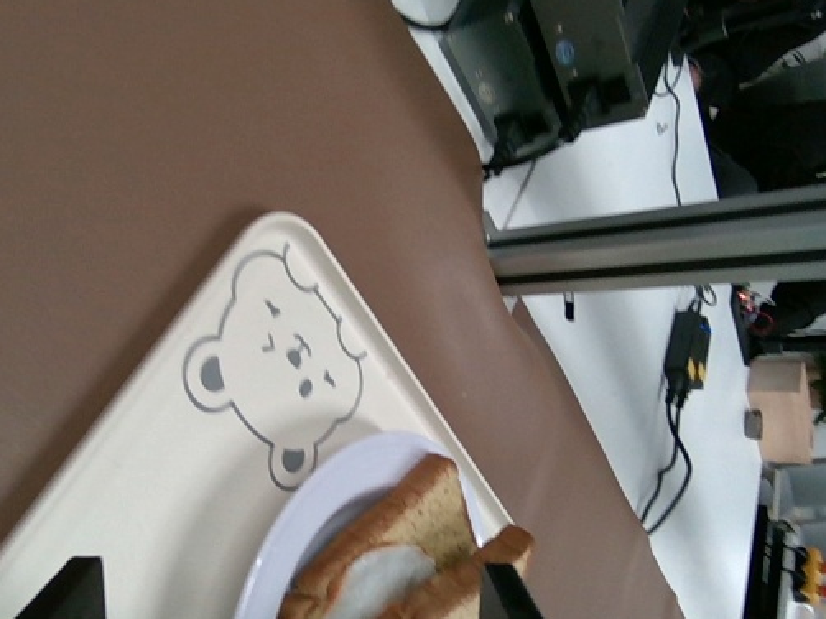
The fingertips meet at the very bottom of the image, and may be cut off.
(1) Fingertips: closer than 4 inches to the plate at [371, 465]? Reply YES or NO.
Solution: NO.
